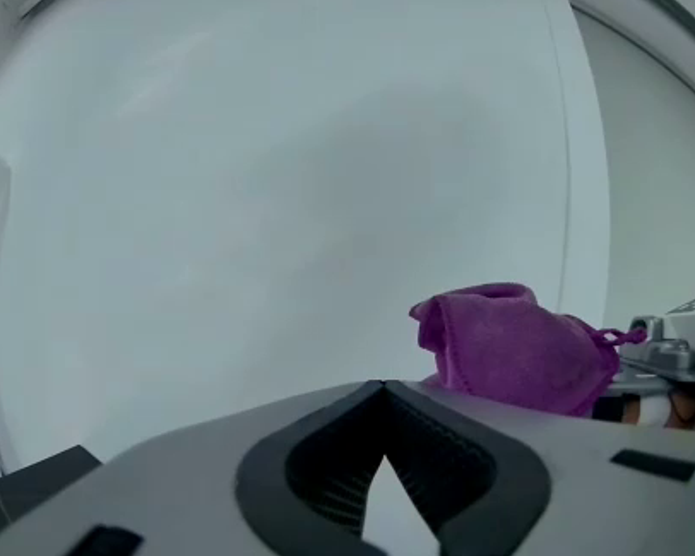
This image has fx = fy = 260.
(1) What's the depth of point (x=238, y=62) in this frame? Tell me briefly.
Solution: From where the picture was taken, point (x=238, y=62) is about 392 mm away.
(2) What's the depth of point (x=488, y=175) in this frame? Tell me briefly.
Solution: From where the picture was taken, point (x=488, y=175) is about 330 mm away.
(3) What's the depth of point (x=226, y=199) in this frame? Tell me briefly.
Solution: From where the picture was taken, point (x=226, y=199) is about 371 mm away.
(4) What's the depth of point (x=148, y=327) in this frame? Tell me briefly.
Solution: From where the picture was taken, point (x=148, y=327) is about 377 mm away.
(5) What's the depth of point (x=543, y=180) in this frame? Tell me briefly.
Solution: From where the picture was taken, point (x=543, y=180) is about 320 mm away.
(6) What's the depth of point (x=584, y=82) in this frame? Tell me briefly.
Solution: From where the picture was taken, point (x=584, y=82) is about 317 mm away.
